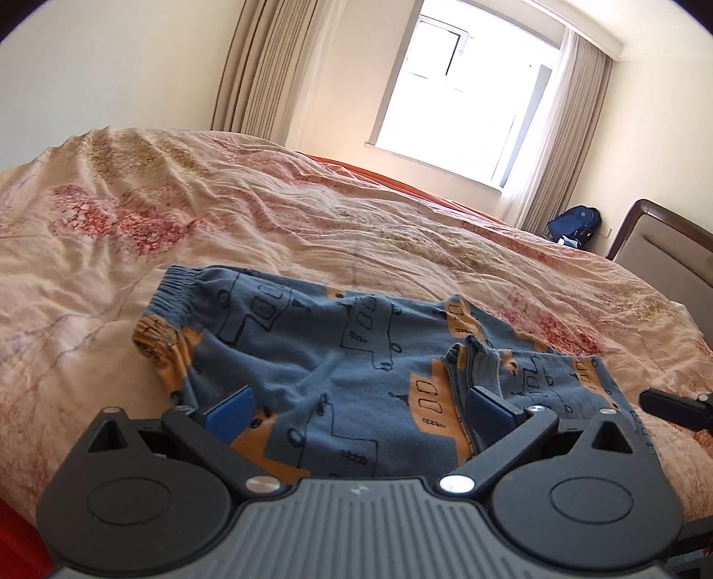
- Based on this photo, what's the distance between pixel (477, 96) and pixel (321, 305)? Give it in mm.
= 3575
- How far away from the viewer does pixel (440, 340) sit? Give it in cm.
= 26.5
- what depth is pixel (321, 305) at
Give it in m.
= 0.223
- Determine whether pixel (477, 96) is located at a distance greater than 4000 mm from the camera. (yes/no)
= no
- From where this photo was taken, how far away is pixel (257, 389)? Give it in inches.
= 6.1
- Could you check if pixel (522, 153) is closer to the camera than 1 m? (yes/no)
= no
